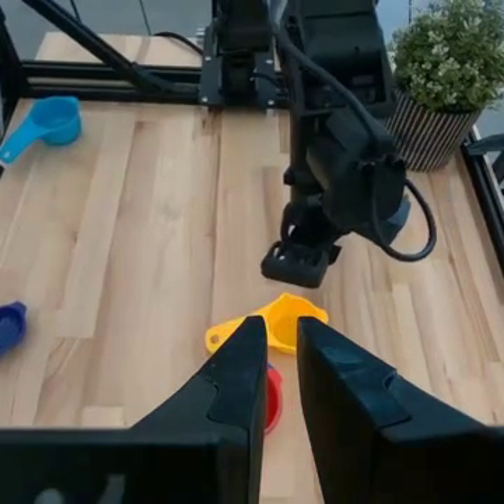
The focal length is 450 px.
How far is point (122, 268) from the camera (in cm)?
58.5
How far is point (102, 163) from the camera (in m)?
0.678
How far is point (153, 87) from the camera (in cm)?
73.4
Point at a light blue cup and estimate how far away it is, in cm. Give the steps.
Location: (52, 125)
Edge pixels: (10, 135), (79, 114)
Size in the image = √((79 - 10)² + (135 - 114)²) = 72 px
True size ≈ 10.3 cm
Distance from the camera = focal length · true size / size in the image = 450 · 10.3 / 72 = 64.4 cm
